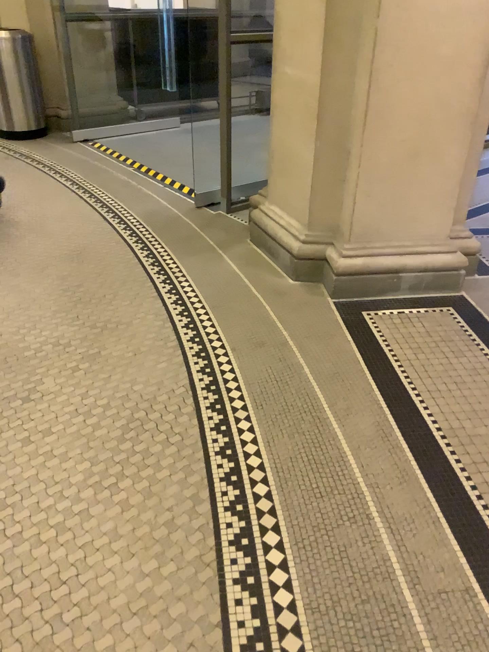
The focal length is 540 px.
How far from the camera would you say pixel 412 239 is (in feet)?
9.38

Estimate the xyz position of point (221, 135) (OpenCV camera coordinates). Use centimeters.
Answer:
(-15, -128, 376)

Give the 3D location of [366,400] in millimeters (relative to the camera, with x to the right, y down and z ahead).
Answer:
(498, 327, 2180)

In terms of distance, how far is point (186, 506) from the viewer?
1.73 meters

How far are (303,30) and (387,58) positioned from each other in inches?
20.4

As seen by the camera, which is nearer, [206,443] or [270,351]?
[206,443]

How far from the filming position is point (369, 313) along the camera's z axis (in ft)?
9.17

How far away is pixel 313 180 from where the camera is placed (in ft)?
9.50

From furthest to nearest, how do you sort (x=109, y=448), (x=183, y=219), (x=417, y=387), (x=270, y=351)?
(x=183, y=219)
(x=270, y=351)
(x=417, y=387)
(x=109, y=448)

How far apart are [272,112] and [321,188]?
0.54 metres

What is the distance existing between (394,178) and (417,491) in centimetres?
157

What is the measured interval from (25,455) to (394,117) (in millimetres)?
2141

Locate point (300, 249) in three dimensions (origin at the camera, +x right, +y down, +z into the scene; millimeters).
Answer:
(325, -395, 3074)

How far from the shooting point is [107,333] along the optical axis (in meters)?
2.58

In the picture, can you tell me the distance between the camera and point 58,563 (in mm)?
1547

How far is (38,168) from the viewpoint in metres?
4.87

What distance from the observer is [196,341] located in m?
2.53

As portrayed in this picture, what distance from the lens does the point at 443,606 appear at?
145cm

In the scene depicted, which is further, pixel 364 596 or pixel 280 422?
pixel 280 422

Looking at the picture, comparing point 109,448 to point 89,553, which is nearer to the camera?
point 89,553

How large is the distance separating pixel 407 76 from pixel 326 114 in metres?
0.43

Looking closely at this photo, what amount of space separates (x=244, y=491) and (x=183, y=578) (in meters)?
0.35

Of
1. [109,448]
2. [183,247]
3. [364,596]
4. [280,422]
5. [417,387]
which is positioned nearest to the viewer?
[364,596]
